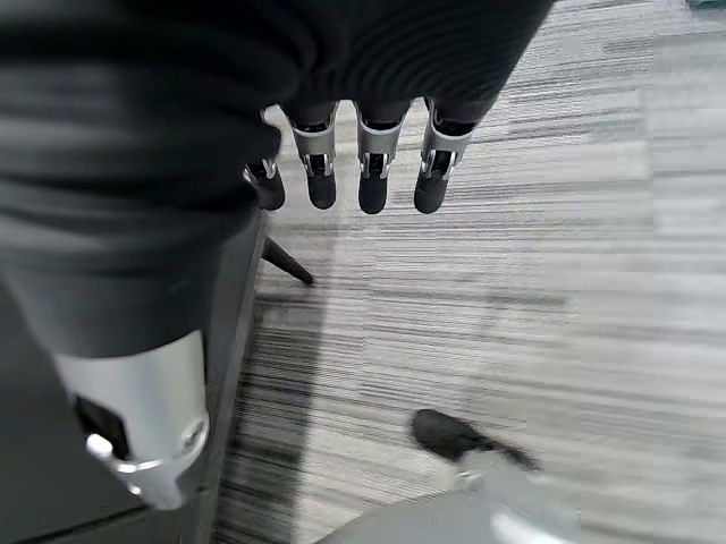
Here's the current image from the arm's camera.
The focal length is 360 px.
Question: Determine whether the spot at pixel column 543, row 91 is located at a distance greater than 960 mm from the camera.
Answer: No

Question: Length of the straight line joining the spot at pixel column 639, row 224 and the spot at pixel column 601, row 137, in mm?
Answer: Around 172 mm

Question: distance camera the spot at pixel column 631, row 297
In mm, please.
Answer: Around 550 mm

Question: depth from camera for the spot at pixel column 200, row 461
In mm, please.
Answer: Around 411 mm

